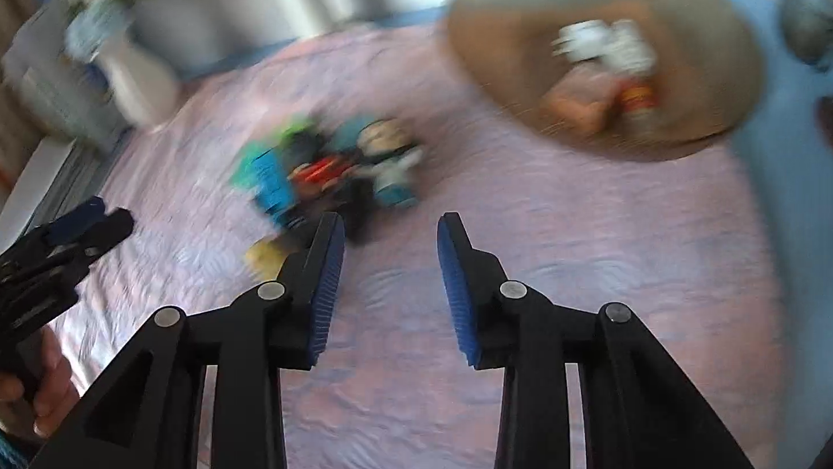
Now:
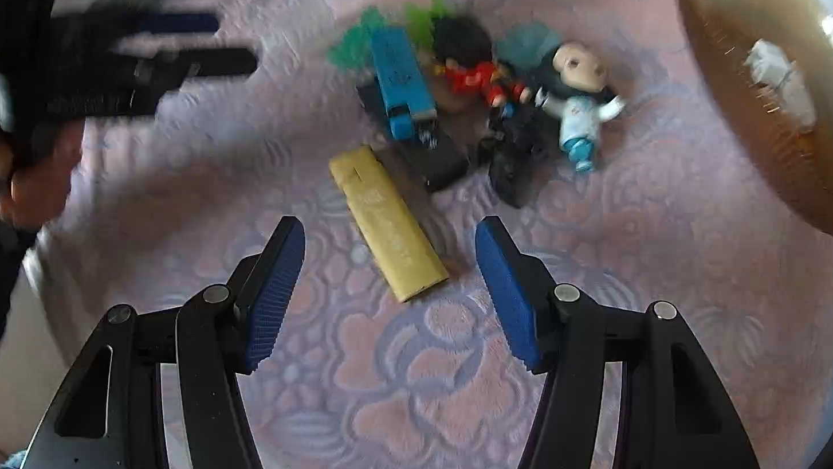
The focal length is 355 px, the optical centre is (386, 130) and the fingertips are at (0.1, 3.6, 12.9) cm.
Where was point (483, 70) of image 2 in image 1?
[320, 166]
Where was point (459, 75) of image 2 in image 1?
[303, 175]
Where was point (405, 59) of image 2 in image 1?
[275, 172]
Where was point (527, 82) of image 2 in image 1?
[352, 160]
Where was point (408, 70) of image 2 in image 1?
[278, 179]
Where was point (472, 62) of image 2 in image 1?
[312, 162]
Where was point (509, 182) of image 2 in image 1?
[353, 230]
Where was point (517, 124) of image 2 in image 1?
[349, 191]
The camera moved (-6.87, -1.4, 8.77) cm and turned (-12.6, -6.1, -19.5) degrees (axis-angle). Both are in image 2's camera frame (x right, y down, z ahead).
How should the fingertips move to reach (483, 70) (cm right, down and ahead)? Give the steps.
Same point in image 1: (320, 166)
Lens distortion: small
Corrected for the turn = (320, 166) rotated by (12.6, 6.1, 19.5) degrees = (363, 71)
Disparity in x = 363 - 483 = -120 px
Pixels from centre = 363 - 386 = -23 px
Depth = (focal length * move right - pixels from centre * move ahead) / disparity = (355 * (-6.87) - (-23) * 8.77) / (-120) = (-2438.85 - (-201.71)) / (-120) = -2237.14 / (-120) = 18.6 cm
Right of the camera ≈ 5.3 cm
Down from the camera ≈ -3.3 cm
Offset = (right, down, depth) - fingertips = (5.3, -3.3, 18.6) - (0.1, 3.6, 12.9) = (5.2, -6.9, 5.7) cm
Between the fingers? no
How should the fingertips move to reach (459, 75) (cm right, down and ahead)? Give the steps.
Same point in image 1: (303, 175)
Lens distortion: small
Corrected for the turn = (303, 175) rotated by (12.6, 6.1, 19.5) degrees = (344, 74)
Disparity in x = 344 - 459 = -115 px
Pixels from centre = 344 - 386 = -42 px
Depth = (focal length * move right - pixels from centre * move ahead) / disparity = (355 * (-6.87) - (-42) * 8.77) / (-115) = (-2438.85 - (-368.34)) / (-115) = -2070.51 / (-115) = 18.0 cm
Right of the camera = (x - centre x) * depth / focal length = (459 - 386) * 18.0 / 355 = 3.7 cm
Down from the camera = (y - centre y) * depth / focal length = (75 - 130) * 18.0 / 355 = -2.8 cm
Offset = (right, down, depth) - fingertips = (3.7, -2.8, 18.0) - (0.1, 3.6, 12.9) = (3.6, -6.4, 5.1) cm
Between the fingers? no
